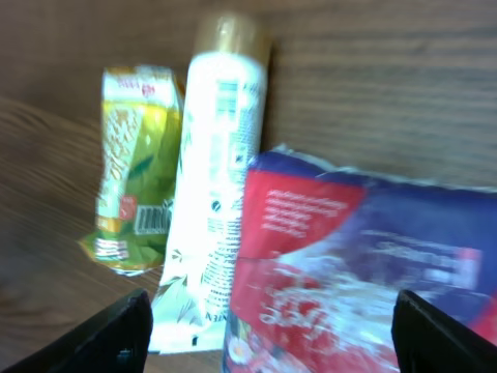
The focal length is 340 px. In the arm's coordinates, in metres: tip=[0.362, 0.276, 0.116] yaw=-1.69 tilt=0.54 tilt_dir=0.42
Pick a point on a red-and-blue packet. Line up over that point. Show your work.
Red-and-blue packet: pixel (377, 263)
Where the gripper would land: (310, 265)
Gap right in the picture ≈ 0.029 m
Gap up in the picture ≈ 0.002 m
Picture right, in the arm's axes = (cos(yaw), sin(yaw)) = (cos(-1.69), sin(-1.69)) = (-0.119, -0.993)
Picture up, in the arm's axes = (-sin(yaw), cos(yaw)) = (0.993, -0.119)
Move = gap right · picture right + gap up · picture up = 0.029 · (-0.119, -0.993) + 0.002 · (0.993, -0.119) = (-0.001, -0.029) m
Target = tip + move = (0.362, 0.276) + (-0.001, -0.029) = (0.361, 0.247) m
Distance to move = √((-0.001)² + (-0.029)²) = 0.029 m
Lined up before moving (within 0.02 m)? 0.029 ≥ 0.02, so no
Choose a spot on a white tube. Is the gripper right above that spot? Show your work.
White tube: pixel (209, 197)
Where the gripper would land: (310, 265)
Gap right in the picture ≈ -0.062 m
Gap up in the picture ≈ 0.030 m
Picture right, in the arm's axes = (cos(yaw), sin(yaw)) = (cos(-1.69), sin(-1.69)) = (-0.119, -0.993)
Picture up, in the arm's axes = (-sin(yaw), cos(yaw)) = (0.993, -0.119)
Move = gap right · picture right + gap up · picture up = -0.062 · (-0.119, -0.993) + 0.030 · (0.993, -0.119) = (0.037, 0.058) m
Target = tip + move = (0.362, 0.276) + (0.037, 0.058) = (0.399, 0.334) m
Distance to move = √(0.037² + 0.058²) = 0.069 m
Lined up (within 0.02 m)? 0.069 ≥ 0.02, so no
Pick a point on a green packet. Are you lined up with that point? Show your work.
Green packet: pixel (139, 177)
Where the gripper would land: (310, 265)
Gap right in the picture ≈ -0.112 m
Gap up in the picture ≈ 0.042 m
Picture right, in the arm's axes = (cos(yaw), sin(yaw)) = (cos(-1.69), sin(-1.69)) = (-0.119, -0.993)
Picture up, in the arm's axes = (-sin(yaw), cos(yaw)) = (0.993, -0.119)
Move = gap right · picture right + gap up · picture up = -0.112 · (-0.119, -0.993) + 0.042 · (0.993, -0.119) = (0.055, 0.106) m
Target = tip + move = (0.362, 0.276) + (0.055, 0.106) = (0.417, 0.382) m
Distance to move = √(0.055² + 0.106²) = 0.119 m
Lined up (within 0.02 m)? 0.119 ≥ 0.02, so no
